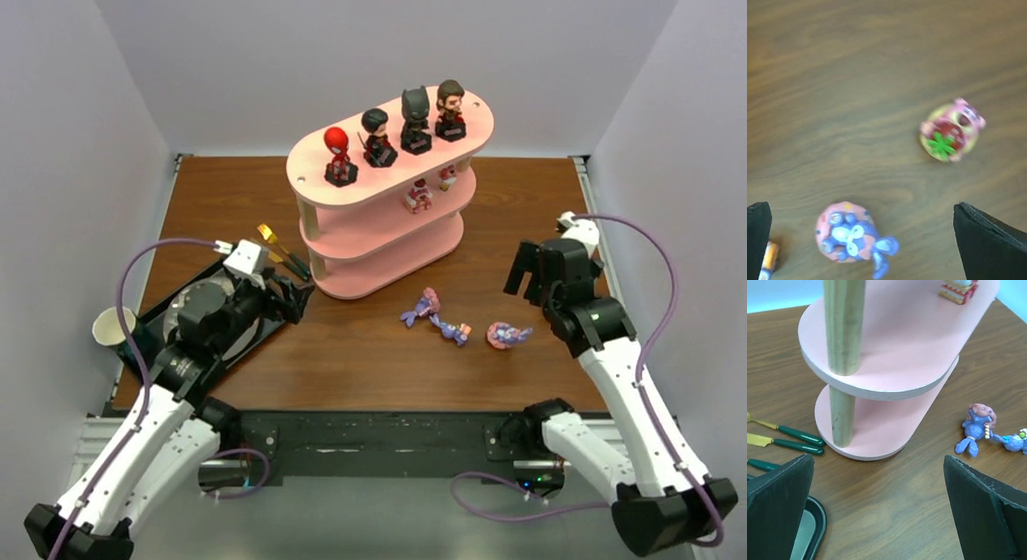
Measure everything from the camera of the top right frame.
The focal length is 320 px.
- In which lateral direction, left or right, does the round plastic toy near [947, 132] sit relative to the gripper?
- Right.
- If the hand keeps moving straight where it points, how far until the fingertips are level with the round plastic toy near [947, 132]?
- 12.7 cm.
